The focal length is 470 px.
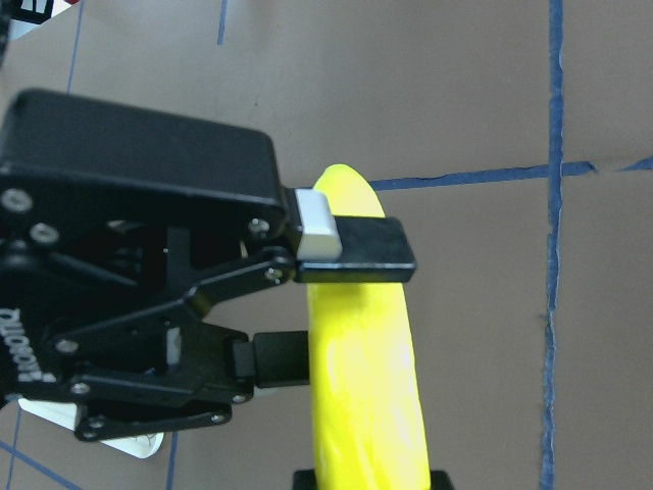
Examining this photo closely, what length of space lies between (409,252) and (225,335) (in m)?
0.09

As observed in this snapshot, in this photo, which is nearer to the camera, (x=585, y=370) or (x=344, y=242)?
(x=344, y=242)

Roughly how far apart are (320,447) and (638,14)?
0.37 meters

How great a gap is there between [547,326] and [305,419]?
0.771 feet

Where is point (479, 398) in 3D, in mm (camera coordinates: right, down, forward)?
(115, 118, 359)

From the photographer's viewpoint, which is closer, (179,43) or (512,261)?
(512,261)

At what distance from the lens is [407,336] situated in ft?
0.51

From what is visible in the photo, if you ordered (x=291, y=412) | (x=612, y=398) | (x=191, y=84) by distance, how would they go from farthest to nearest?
(x=191, y=84), (x=291, y=412), (x=612, y=398)

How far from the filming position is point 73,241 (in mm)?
117

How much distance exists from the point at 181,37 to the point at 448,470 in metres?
0.62

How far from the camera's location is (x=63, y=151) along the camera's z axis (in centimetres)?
10.3

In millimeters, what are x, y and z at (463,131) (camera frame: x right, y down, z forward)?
(114, -94, 397)

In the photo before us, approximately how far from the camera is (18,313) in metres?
0.13

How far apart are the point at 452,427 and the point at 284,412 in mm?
171

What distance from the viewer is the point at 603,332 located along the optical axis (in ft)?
1.04

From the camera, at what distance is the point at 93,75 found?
2.604ft

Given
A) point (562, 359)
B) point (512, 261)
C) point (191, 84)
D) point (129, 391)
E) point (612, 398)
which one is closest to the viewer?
point (129, 391)

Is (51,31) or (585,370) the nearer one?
(585,370)

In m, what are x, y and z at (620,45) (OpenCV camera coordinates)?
(0.210, -0.142, 0.337)

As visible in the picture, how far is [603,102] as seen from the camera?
339 millimetres

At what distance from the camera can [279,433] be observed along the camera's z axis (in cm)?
46.3

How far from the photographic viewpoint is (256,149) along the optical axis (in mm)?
130

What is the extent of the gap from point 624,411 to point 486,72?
0.27 meters
